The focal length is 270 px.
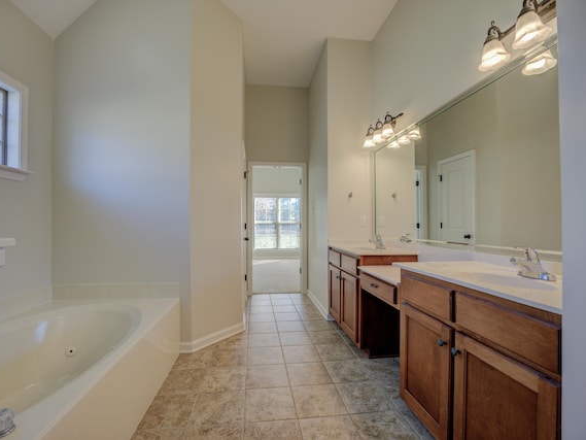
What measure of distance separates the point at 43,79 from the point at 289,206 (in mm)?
6506

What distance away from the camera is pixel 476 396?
1065 millimetres

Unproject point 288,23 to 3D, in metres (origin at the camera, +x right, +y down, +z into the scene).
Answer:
(-0.05, -2.05, 2.85)

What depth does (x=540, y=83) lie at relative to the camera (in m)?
1.32

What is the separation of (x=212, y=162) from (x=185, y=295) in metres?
1.18

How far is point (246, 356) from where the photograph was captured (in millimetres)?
2206

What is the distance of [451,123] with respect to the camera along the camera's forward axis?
1924 mm

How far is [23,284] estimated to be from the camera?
6.45 feet

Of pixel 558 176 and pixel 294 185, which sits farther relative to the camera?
pixel 294 185

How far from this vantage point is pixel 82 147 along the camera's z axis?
2241 mm

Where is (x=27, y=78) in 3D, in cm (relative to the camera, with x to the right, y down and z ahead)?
(-200, -106, 200)

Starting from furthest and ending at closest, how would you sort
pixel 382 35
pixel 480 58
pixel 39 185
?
1. pixel 382 35
2. pixel 39 185
3. pixel 480 58

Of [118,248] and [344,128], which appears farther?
[344,128]

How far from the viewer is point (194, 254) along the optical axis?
7.61ft

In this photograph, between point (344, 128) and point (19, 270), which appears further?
point (344, 128)

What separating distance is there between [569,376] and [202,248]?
2.24 m

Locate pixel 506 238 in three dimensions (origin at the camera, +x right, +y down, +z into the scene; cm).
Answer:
(116, 10, 151)

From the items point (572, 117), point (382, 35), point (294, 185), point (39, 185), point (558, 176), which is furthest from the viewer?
point (294, 185)

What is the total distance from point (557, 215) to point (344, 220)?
6.28ft

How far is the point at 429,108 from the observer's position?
2.15 metres

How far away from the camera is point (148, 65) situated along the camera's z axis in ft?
7.51

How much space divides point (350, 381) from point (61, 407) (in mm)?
1587

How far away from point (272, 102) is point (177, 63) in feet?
6.40
